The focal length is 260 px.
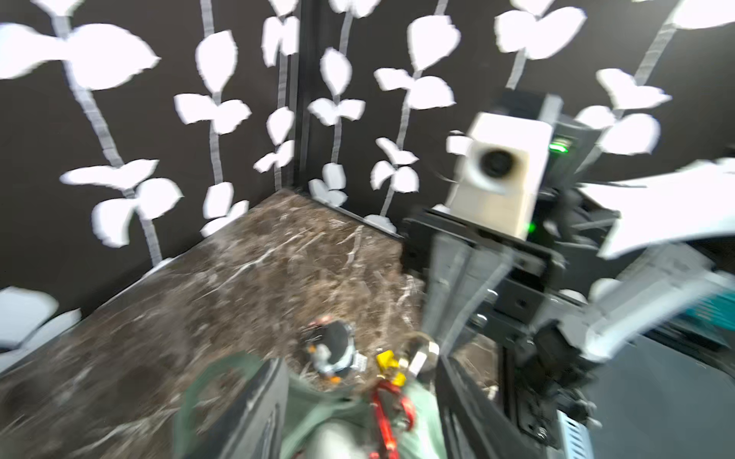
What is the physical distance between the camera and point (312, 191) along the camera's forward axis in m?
0.94

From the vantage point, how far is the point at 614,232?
0.775 ft

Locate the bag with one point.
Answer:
(314, 406)

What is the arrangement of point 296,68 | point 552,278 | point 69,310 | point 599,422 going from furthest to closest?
1. point 296,68
2. point 599,422
3. point 69,310
4. point 552,278

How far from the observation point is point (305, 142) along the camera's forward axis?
2.802 ft

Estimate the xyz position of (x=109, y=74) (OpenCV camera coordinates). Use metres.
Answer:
(-0.359, -0.198, 0.367)

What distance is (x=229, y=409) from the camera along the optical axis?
6.8 centimetres

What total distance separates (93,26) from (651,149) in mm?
972

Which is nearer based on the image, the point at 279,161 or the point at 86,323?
the point at 86,323

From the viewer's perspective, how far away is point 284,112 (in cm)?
74.6

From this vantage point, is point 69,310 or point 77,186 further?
point 69,310

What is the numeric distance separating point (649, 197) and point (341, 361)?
414 millimetres

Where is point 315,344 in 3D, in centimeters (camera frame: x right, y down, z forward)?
(-7.2, 18.2, 40.8)

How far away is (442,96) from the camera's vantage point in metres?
0.63

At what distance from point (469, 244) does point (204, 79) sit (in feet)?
1.86

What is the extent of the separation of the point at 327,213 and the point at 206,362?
1.575ft

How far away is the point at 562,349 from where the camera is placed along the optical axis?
0.42 meters

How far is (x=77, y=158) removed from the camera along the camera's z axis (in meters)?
0.37
